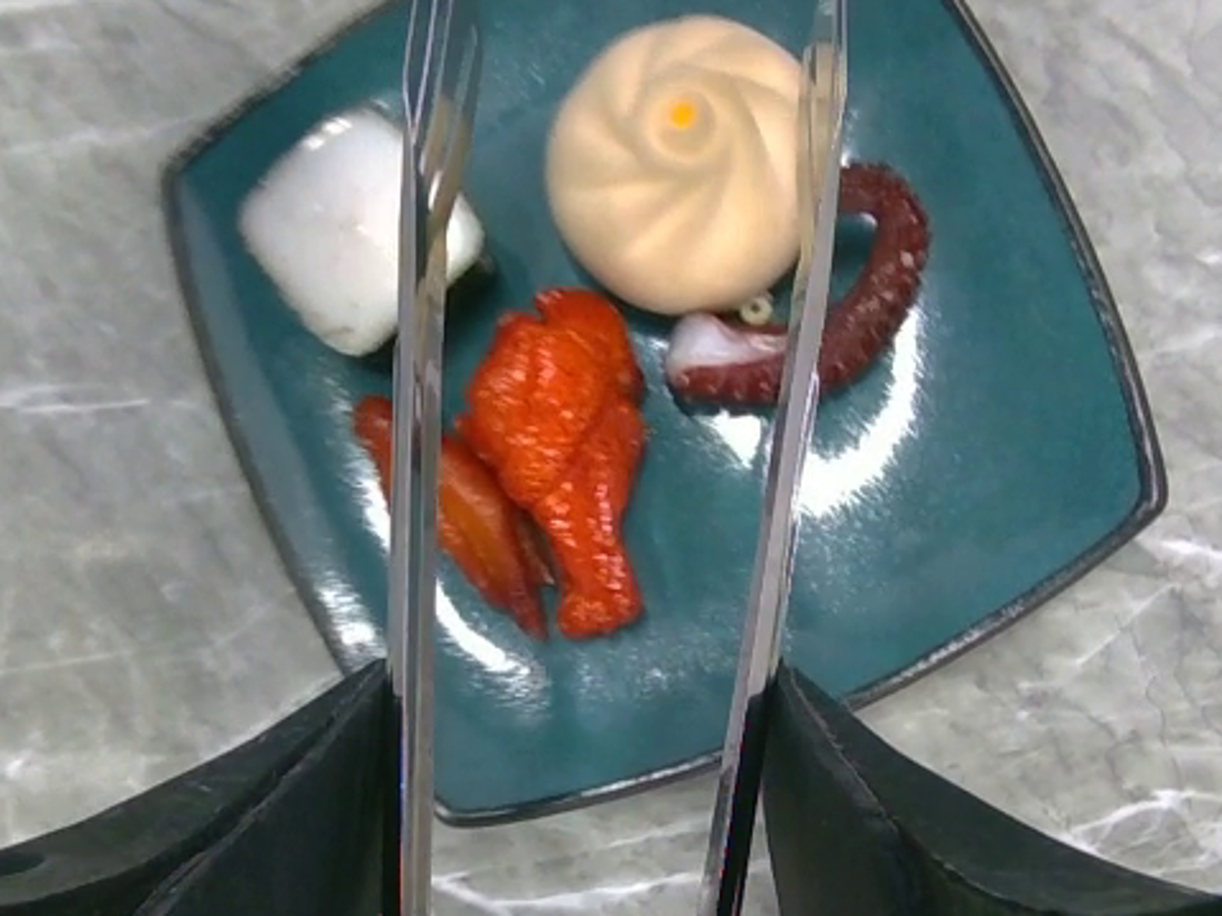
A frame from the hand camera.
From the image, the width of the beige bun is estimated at 50 mm.
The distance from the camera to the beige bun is 190 mm.
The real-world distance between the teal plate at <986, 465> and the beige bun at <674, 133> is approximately 92 mm.
